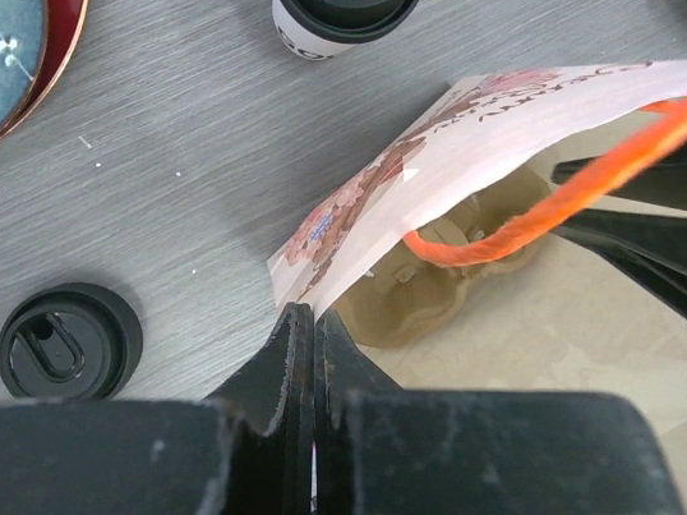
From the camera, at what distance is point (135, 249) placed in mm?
363

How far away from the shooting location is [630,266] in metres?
0.204

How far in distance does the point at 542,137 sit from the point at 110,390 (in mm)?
316

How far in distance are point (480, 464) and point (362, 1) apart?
264mm

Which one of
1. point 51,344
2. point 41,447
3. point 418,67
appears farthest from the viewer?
point 418,67

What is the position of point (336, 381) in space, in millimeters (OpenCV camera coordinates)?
(-1, 22, 88)

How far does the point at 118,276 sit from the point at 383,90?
0.807 feet

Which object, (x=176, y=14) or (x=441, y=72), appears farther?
(x=441, y=72)

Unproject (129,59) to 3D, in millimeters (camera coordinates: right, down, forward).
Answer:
(-151, -140, 345)

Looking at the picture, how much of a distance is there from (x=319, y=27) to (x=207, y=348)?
24.5 cm

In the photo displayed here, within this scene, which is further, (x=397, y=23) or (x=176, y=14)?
(x=176, y=14)

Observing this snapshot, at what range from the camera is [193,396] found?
0.388 meters

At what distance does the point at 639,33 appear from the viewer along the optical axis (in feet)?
1.420

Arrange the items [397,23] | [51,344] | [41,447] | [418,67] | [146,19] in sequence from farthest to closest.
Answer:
[418,67] > [146,19] > [51,344] > [397,23] > [41,447]

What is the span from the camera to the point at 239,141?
370 mm

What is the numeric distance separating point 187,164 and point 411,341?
213mm

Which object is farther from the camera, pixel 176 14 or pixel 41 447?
pixel 176 14

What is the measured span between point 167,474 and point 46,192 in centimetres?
37.6

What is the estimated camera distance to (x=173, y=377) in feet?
1.254

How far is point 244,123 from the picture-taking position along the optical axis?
14.51 inches

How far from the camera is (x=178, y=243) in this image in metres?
0.370

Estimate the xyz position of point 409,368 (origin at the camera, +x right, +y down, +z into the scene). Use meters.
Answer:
(0.051, 0.087, 0.394)

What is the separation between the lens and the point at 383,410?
3.4 centimetres
